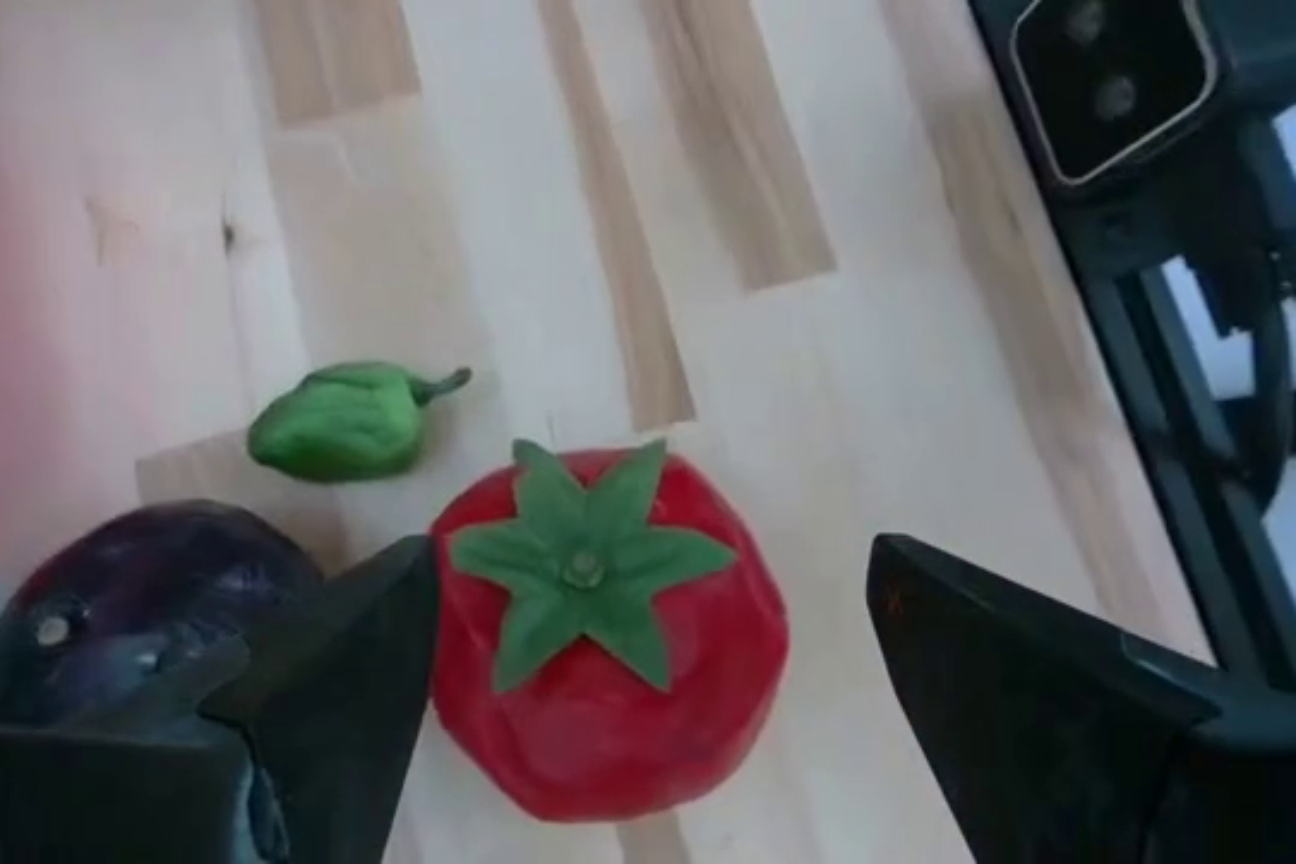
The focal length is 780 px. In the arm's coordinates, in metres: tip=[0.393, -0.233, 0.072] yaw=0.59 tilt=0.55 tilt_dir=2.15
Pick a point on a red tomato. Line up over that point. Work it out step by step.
Red tomato: pixel (606, 747)
Where the gripper would land: (648, 578)
Error right in the image ≈ -0.007 m
Error up in the image ≈ -0.025 m
Image right, in the arm's axes = (cos(yaw), sin(yaw)) = (cos(0.59), sin(0.59)) = (0.831, 0.556)
Image up, in the arm's axes = (-sin(yaw), cos(yaw)) = (-0.556, 0.831)
Move = error right × image right + error up × image up = -0.007 × (0.831, 0.556) + (-0.025) × (-0.556, 0.831) = (0.008, -0.025) m
New position = tip + move = (0.393, -0.233) + (0.008, -0.025) = (0.401, -0.258) m
Distance to move = √(0.008² + (-0.025)²) = 0.026 m
Lined up before the move (within 0.02 m)? 0.026 ≥ 0.02, so no
